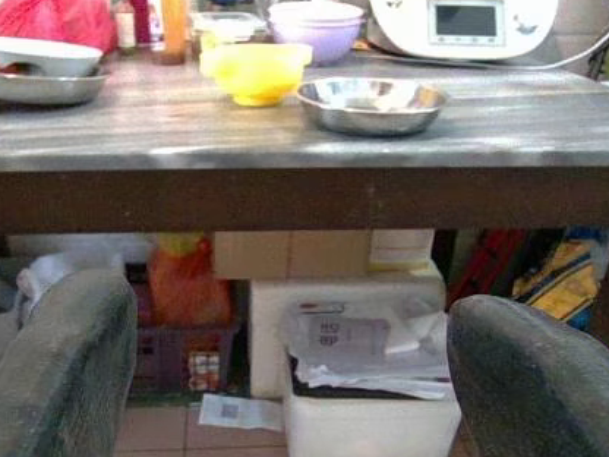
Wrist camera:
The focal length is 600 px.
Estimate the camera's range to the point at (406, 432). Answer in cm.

105.3 centimeters

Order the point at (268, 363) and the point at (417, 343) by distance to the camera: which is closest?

The point at (417, 343)

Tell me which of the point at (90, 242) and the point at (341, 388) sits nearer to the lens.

The point at (341, 388)

